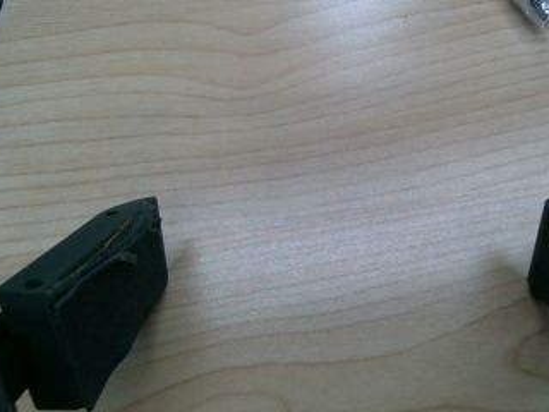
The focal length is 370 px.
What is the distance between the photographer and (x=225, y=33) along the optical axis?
13.4 cm

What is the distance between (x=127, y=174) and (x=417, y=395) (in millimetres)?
98

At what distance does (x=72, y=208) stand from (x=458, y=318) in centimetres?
10.9

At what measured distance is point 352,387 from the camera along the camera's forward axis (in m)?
0.085

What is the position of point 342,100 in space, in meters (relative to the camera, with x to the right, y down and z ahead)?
(0.022, -0.034, 0.118)

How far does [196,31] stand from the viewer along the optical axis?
0.446 ft

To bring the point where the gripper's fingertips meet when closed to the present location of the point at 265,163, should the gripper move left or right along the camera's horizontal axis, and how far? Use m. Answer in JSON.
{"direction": "left", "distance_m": 0.023}

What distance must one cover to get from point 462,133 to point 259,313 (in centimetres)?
8.0

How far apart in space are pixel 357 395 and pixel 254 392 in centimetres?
2.4

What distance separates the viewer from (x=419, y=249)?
0.316 ft

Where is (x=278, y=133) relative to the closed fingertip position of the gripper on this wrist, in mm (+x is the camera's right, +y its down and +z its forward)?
(-19, -25, 5)

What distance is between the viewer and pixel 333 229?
10.1 cm

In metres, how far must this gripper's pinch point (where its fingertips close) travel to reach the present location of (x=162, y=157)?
0.057

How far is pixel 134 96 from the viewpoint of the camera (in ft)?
0.415

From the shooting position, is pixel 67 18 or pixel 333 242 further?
pixel 67 18

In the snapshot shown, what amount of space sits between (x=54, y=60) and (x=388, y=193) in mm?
123

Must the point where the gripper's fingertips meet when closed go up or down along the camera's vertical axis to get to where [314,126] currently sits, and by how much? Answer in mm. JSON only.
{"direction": "up", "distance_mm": 27}

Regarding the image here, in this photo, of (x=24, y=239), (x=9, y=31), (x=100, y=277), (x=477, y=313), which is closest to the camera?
(x=100, y=277)

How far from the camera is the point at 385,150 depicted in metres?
0.109

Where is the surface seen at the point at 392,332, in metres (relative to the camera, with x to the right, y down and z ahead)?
(0.029, 0.031, 0.089)

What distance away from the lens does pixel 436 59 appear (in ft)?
0.400

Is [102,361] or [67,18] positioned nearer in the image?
[102,361]

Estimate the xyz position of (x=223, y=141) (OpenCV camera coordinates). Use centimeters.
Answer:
(-1.5, -2.0, 11.6)

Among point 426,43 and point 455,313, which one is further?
point 426,43

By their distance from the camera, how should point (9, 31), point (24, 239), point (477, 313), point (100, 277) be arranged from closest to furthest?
point (100, 277), point (477, 313), point (24, 239), point (9, 31)

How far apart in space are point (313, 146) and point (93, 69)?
3.21 inches

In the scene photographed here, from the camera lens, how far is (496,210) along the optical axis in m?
0.098
